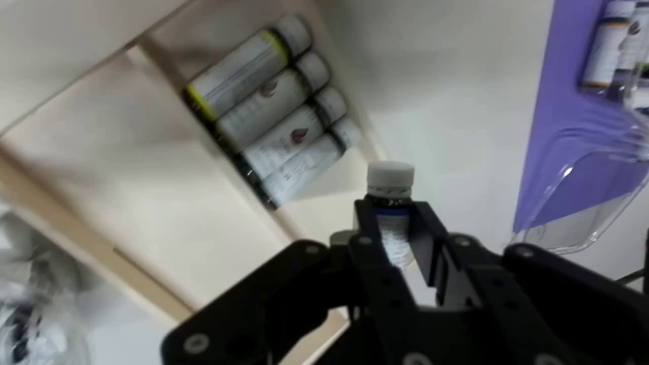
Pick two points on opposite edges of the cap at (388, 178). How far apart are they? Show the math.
True size ≈ 2.2 cm
Opposite edges: (366, 177), (413, 181)
Apparent size = √((413 − 366)² + (181 − 177)²) = 47 px
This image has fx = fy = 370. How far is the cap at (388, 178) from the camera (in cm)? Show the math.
Distance = focal length × true size ÷ apparent size = 370 × 2.2 ÷ 47 = 17.3 cm
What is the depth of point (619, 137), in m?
0.441
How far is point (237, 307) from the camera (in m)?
0.092
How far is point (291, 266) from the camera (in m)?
0.110
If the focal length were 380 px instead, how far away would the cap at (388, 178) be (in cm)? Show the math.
Distance = focal length × true size ÷ apparent size = 380 × 2.2 ÷ 47 = 17.8 cm
